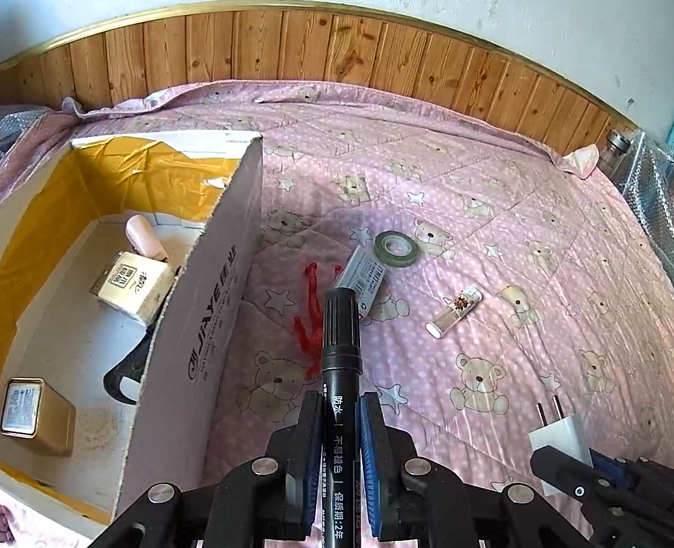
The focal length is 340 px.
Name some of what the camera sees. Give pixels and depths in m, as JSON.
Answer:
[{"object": "cardboard box", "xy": [199, 292], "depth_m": 0.180}, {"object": "pink bear quilt", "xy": [531, 270], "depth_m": 0.399}, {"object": "black marker", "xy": [340, 425], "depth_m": 0.107}]

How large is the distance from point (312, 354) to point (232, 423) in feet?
0.285

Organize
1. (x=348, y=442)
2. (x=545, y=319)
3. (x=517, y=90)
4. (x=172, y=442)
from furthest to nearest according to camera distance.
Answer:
(x=517, y=90) → (x=545, y=319) → (x=172, y=442) → (x=348, y=442)

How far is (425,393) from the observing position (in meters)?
0.262

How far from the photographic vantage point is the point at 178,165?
296 mm

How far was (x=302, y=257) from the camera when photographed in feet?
1.133

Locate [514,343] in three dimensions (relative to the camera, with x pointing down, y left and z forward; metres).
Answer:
(0.067, -0.184, 0.309)

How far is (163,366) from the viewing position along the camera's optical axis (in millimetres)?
133

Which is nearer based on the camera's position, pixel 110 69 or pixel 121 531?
pixel 121 531

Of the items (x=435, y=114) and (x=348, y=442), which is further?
(x=435, y=114)

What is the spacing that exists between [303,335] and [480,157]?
21.20 inches

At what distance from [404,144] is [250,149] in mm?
393

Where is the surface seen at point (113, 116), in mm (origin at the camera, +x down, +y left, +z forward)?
(-341, 456, 533)

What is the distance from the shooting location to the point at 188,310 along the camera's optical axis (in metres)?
0.166

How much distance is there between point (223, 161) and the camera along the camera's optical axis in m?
0.293

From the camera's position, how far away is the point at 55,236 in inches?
10.47

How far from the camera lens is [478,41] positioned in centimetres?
52.9

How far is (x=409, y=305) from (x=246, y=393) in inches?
6.85
